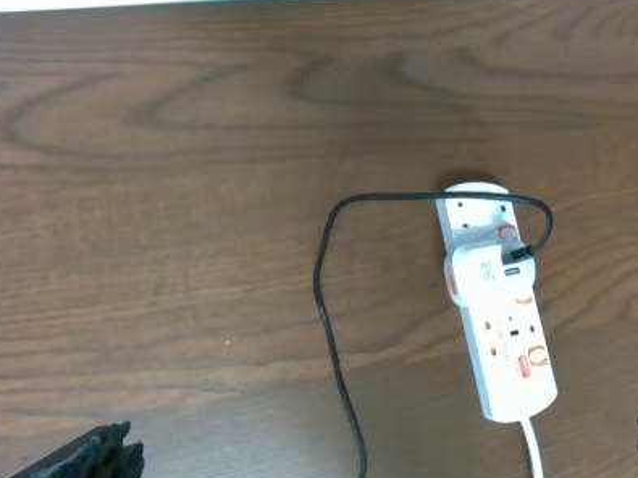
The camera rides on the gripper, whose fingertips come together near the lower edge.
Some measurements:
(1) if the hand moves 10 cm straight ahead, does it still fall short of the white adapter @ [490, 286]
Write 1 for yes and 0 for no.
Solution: 1
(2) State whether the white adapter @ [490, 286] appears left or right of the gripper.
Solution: right
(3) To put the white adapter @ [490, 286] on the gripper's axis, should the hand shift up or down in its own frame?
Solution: down
